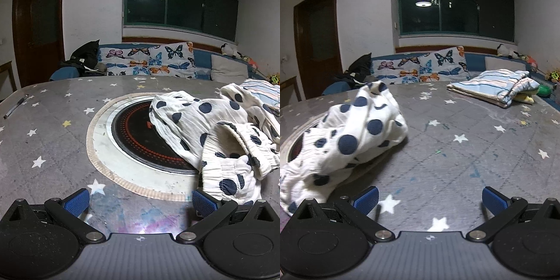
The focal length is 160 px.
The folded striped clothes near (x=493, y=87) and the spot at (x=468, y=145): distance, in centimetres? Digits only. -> 22.8
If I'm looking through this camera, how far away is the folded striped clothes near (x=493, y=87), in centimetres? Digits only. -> 37.0
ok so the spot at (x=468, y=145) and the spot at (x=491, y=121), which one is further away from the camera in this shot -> spot at (x=491, y=121)
